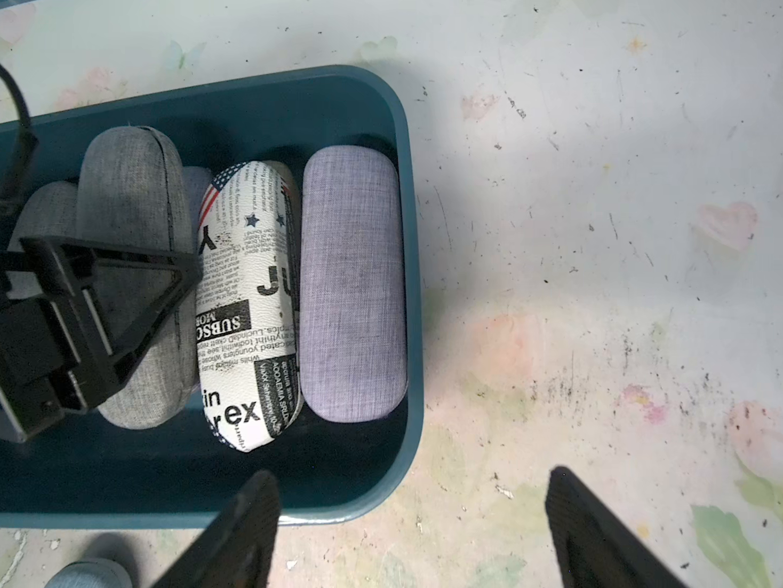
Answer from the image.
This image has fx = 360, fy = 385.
| camera depth of the lavender case near 355,291 | 0.204 metres |
| width (the newspaper-print case near 249,302) | 0.062 metres |
| the grey case near 131,212 distance from viewpoint | 0.208 metres |
